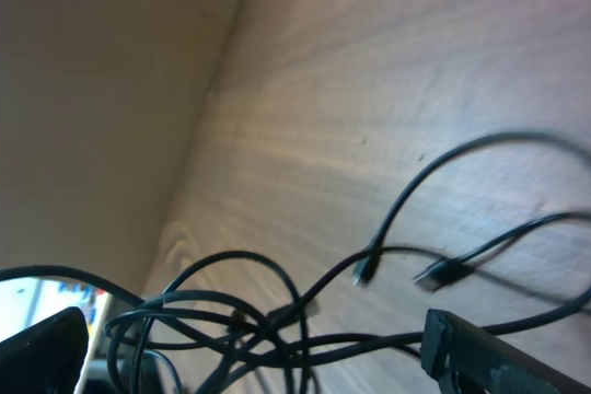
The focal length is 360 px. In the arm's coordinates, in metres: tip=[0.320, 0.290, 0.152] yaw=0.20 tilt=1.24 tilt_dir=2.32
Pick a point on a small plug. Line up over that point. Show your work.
Small plug: at (447, 271)
Where the gripper would land: (541, 358)
Gap right in the image ≈ -0.035 m
Gap up in the image ≈ 0.053 m
Image right, in the arm's axes = (cos(yaw), sin(yaw)) = (cos(0.20), sin(0.20)) = (0.980, 0.199)
Image up, in the arm's axes = (-sin(yaw), cos(yaw)) = (-0.199, 0.980)
Move = gap right × image right + gap up × image up = -0.035 × (0.980, 0.199) + 0.053 × (-0.199, 0.980) = (-0.045, 0.045) m
Goal = tip + move = (0.320, 0.290) + (-0.045, 0.045) = (0.275, 0.335) m
Distance to move = √((-0.045)² + 0.045²) = 0.064 m
Lined up to begin with (within 0.02 m)? 0.064 ≥ 0.02, so no
